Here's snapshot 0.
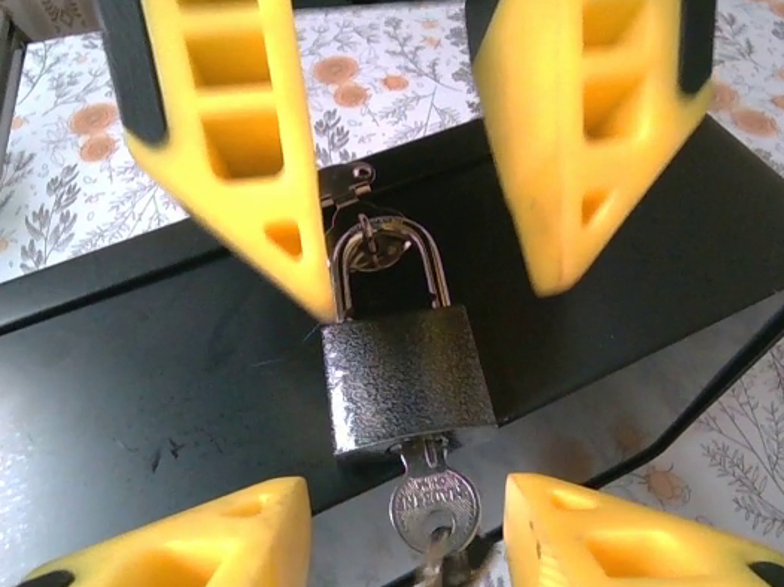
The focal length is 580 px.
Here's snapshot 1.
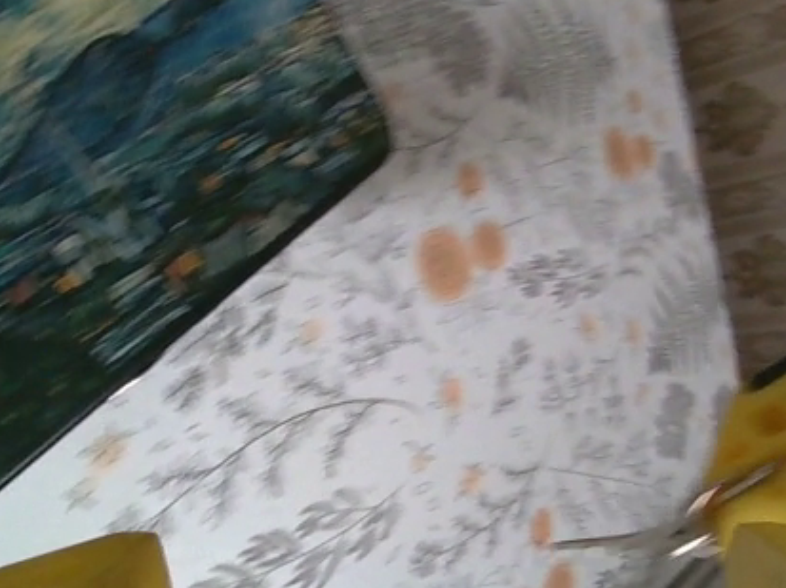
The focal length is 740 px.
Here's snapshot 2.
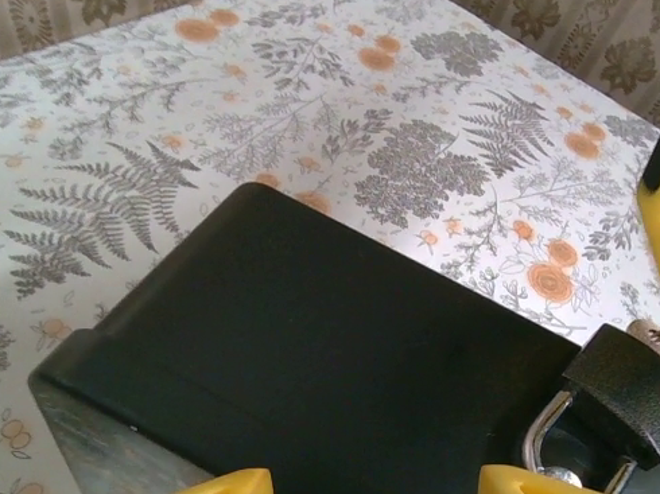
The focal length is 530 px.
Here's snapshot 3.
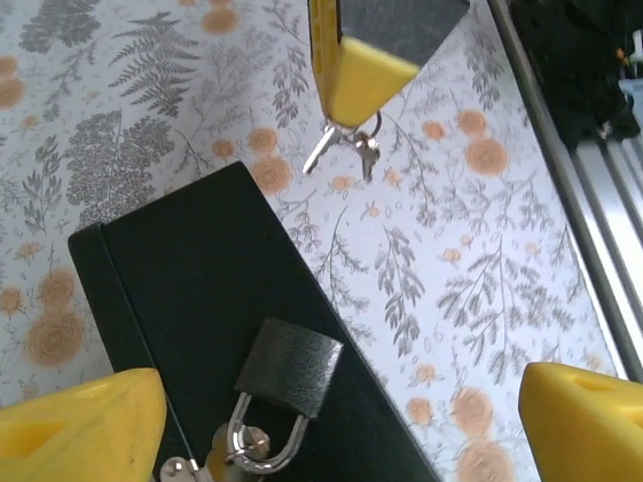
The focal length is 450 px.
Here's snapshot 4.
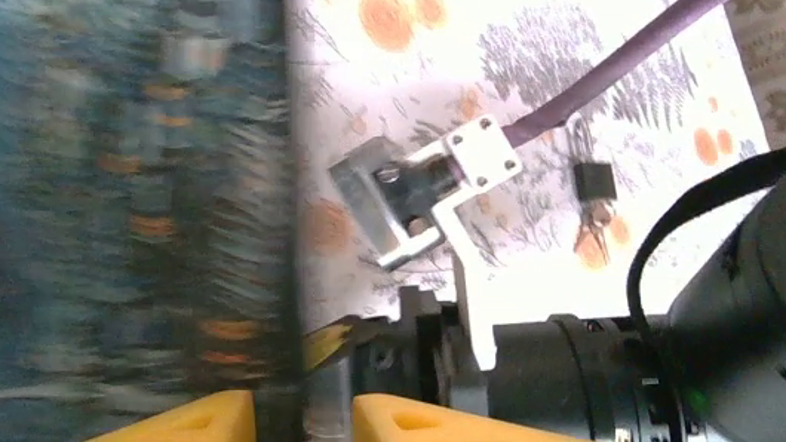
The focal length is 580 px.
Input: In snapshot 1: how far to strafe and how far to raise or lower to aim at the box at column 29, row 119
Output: 9.5 cm to the left, 3.3 cm up
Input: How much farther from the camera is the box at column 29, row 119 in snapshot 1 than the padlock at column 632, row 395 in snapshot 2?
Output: 3.5 cm
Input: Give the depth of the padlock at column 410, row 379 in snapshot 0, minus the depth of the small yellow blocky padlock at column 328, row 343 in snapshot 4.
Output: -9.2 cm
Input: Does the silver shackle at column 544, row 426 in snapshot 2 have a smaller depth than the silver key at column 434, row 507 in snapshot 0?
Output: No
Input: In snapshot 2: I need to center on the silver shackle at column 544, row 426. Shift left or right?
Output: Right
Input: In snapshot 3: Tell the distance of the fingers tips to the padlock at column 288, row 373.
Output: 6.9 cm
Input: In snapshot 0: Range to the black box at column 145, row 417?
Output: 12.6 cm
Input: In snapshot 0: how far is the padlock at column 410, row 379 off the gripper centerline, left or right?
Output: 0.1 cm to the right
